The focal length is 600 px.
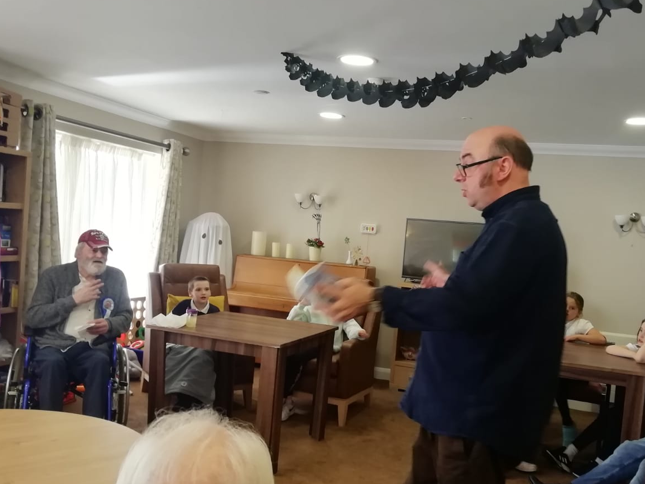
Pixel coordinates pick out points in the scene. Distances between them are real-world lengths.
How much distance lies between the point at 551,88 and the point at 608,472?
1982 mm

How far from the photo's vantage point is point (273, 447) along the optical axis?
10.3 feet

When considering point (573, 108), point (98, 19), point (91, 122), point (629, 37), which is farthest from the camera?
point (91, 122)

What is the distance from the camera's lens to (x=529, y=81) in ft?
10.4

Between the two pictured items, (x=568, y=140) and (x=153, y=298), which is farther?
(x=568, y=140)

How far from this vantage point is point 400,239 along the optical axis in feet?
18.2

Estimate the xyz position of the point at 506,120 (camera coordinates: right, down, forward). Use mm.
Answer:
(1304, -859, 4184)

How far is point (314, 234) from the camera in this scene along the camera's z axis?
5854 millimetres

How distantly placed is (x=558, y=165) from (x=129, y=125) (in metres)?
3.68

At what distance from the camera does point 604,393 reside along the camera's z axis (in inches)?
147

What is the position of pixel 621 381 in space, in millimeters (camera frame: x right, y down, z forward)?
(1582, 738, 3078)

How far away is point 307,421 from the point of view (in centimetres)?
404

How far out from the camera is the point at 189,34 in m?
2.90

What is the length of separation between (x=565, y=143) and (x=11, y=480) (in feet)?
15.2

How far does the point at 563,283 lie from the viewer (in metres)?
1.40

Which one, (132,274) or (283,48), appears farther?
(132,274)

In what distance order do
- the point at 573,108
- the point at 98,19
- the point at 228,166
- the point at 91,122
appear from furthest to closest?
the point at 228,166 > the point at 91,122 > the point at 573,108 > the point at 98,19

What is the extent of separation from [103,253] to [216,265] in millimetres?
1362

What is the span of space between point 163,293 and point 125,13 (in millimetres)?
1972

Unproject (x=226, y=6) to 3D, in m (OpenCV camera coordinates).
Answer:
(-0.39, -0.96, 2.48)

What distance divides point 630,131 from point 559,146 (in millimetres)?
833

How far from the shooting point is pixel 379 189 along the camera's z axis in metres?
5.63
